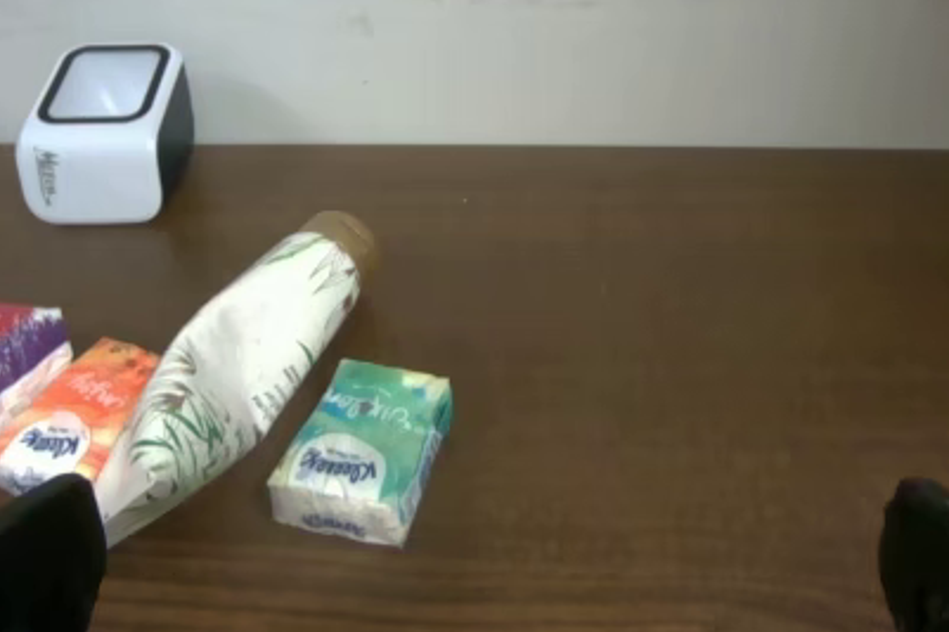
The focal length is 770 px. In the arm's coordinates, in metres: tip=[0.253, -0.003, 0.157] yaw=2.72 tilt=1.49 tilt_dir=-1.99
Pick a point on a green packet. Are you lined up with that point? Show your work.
Green packet: pixel (349, 479)
Where the gripper would land if lowered vertically: below the picture
Gap right in the picture ≈ -0.050 m
Gap up in the picture ≈ 0.138 m
Picture right, in the arm's axes = (cos(yaw), sin(yaw)) = (cos(2.72), sin(2.72)) = (-0.912, 0.409)
Picture up, in the arm's axes = (-sin(yaw), cos(yaw)) = (-0.409, -0.912)
Move = gap right × picture right + gap up × picture up = -0.050 × (-0.912, 0.409) + 0.138 × (-0.409, -0.912) = (-0.011, -0.146) m
Goal = tip + move = (0.253, -0.003) + (-0.011, -0.146) = (0.242, -0.149) m
Length of the move = √((-0.011)² + (-0.146)²) = 0.146 m
Lined up (within 0.02 m)? 0.146 ≥ 0.02, so no
